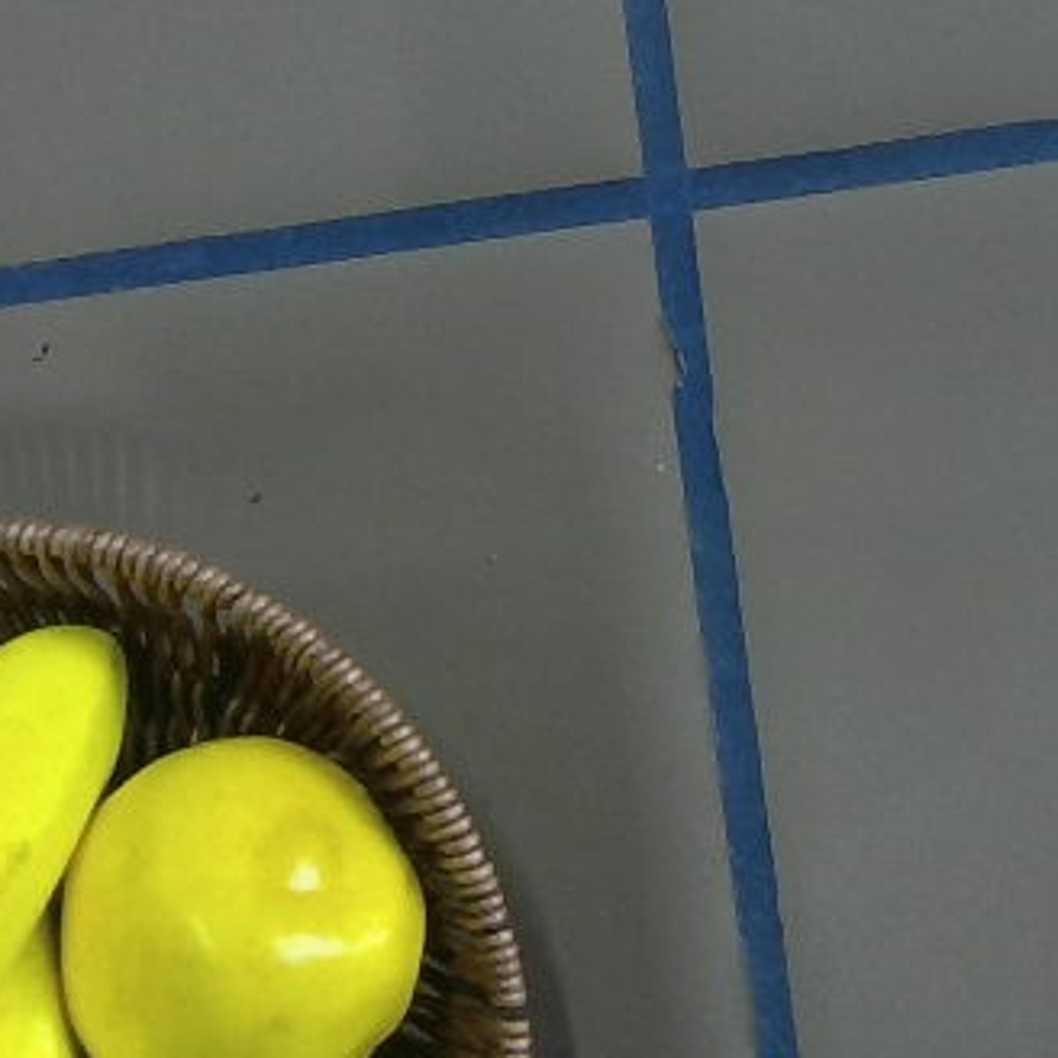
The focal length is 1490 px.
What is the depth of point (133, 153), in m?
0.368
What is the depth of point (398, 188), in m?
0.362
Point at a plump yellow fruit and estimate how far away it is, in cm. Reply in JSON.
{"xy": [240, 920], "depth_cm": 28.8}
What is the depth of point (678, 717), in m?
0.354
